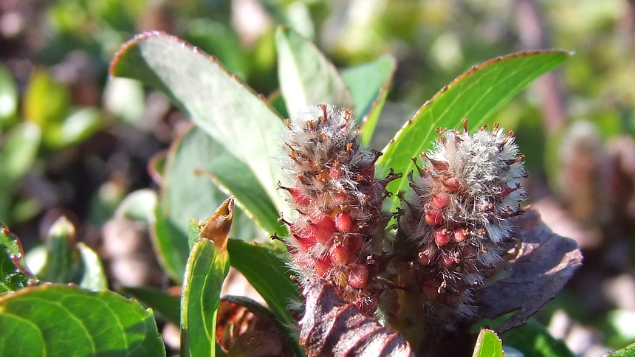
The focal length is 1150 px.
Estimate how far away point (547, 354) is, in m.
0.130
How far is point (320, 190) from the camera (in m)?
0.103
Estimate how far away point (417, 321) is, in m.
0.112
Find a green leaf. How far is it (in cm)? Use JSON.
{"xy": [65, 347], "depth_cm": 10.2}
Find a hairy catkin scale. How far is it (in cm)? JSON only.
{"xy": [334, 203], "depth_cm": 10.3}
